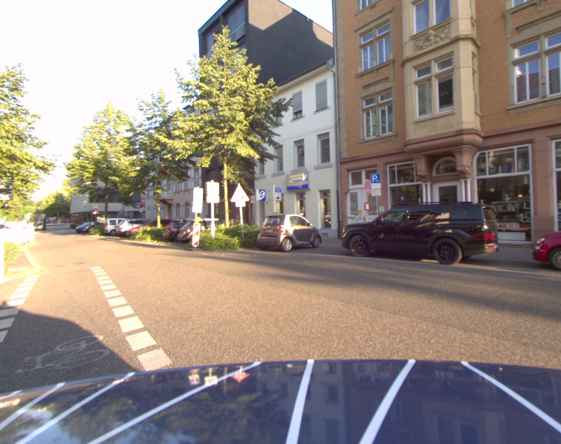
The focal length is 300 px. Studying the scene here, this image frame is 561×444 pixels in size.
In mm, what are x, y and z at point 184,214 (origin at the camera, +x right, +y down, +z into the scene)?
(-10134, -844, 33844)

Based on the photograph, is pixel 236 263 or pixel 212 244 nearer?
pixel 236 263

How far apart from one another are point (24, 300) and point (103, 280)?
175 centimetres

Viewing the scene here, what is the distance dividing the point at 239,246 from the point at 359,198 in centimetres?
701

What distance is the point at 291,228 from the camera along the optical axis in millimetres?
12339

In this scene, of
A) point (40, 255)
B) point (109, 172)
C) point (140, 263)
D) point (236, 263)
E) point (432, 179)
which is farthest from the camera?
point (109, 172)

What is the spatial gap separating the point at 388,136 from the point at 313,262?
8553 millimetres

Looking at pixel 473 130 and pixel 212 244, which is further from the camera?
pixel 212 244

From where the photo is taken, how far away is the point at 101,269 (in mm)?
10501

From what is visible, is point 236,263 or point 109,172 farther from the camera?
point 109,172

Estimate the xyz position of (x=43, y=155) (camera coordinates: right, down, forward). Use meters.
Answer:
(-13.06, -3.75, 18.14)

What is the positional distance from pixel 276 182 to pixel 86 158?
22196mm

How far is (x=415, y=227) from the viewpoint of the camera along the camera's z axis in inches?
328

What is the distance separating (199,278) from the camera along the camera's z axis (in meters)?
7.95

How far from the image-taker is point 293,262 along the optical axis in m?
9.81

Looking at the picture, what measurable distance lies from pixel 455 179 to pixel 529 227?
10.4 ft

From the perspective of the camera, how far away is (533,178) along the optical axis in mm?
9952

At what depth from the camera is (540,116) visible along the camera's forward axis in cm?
954

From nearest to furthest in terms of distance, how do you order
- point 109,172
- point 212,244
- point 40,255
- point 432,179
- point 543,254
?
point 543,254 → point 432,179 → point 212,244 → point 40,255 → point 109,172

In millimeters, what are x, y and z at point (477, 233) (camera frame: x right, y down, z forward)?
(5148, 308, 7273)

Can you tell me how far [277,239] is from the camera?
1213 centimetres

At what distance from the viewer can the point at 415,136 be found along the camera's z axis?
11922 mm

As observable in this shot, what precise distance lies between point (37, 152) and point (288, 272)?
60.8ft
